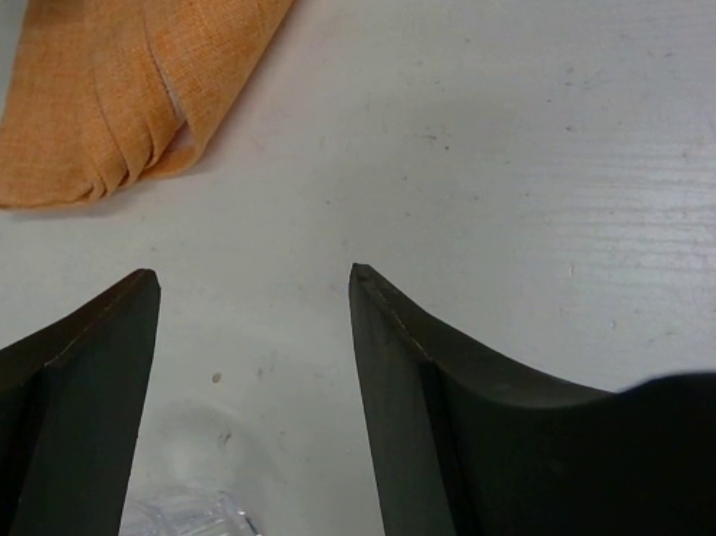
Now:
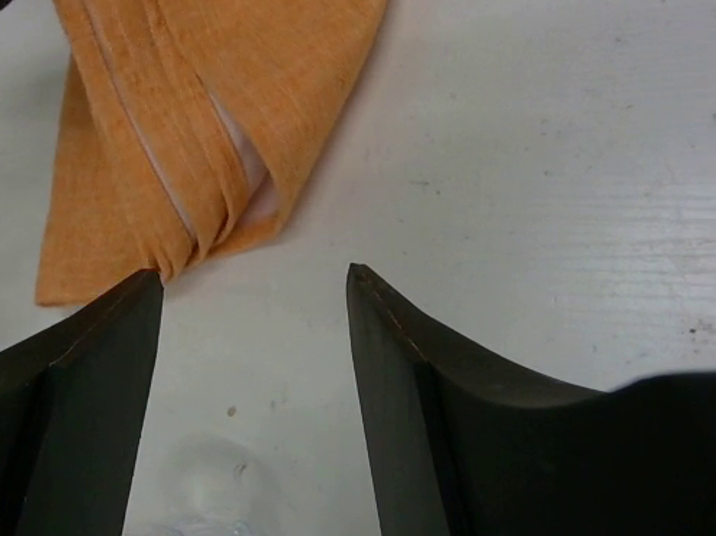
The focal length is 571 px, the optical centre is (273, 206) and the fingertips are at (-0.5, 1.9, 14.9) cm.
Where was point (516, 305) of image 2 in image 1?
[527, 274]
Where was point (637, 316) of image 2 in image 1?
[665, 291]
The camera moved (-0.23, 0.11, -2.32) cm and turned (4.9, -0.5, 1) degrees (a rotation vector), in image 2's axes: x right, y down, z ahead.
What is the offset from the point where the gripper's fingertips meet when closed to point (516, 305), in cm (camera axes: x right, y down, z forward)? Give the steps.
In image 1: (527, 274)
Lens distortion: small
Without the rotation = (527, 274) rotated by (-4.9, 0.5, -1) degrees = (538, 320)
Disparity in x = 538 - 516 = 22 px
Pixels from centre = 538 - 273 = 265 px
Depth = (focal length · move right - pixels from centre · move ahead) / disparity = (571 · (-0.23) - 265 · (-2.32)) / 22 = (-131.33 - (-614.8)) / 22 = 483.47 / 22 = 22.0 cm
Right of the camera = (x - centre x) · depth / focal length = (516 - 273) · 22.0 / 571 = 9.4 cm
Down from the camera = (y - centre y) · depth / focal length = (305 - 206) · 22.0 / 571 = 3.8 cm
From the fingertips = (right, down, depth) - fingertips = (9.4, 3.8, 22.0) - (-0.5, 1.9, 14.9) = (9.9, 1.9, 7.1) cm
Would the fingertips close on that exact spot? no
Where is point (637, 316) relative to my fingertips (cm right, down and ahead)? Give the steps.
In image 1: (665, 291)
Lens distortion: small
Without the rotation = (665, 291) rotated by (-4.9, 0.5, -1) degrees = (681, 335)
Disparity in x = 681 - 637 = 44 px
Pixels from centre = 681 - 273 = 408 px
Depth = (focal length · move right - pixels from centre · move ahead) / disparity = (571 · (-0.23) - 408 · (-2.32)) / 44 = (-131.33 - (-946.56)) / 44 = 815.23 / 44 = 18.5 cm
Right of the camera ≈ 12.0 cm
Down from the camera ≈ 3.6 cm
From the fingertips = (right, down, depth) - fingertips = (12.0, 3.6, 18.5) - (-0.5, 1.9, 14.9) = (12.5, 1.7, 3.6) cm
Would the fingertips close on that exact spot? no
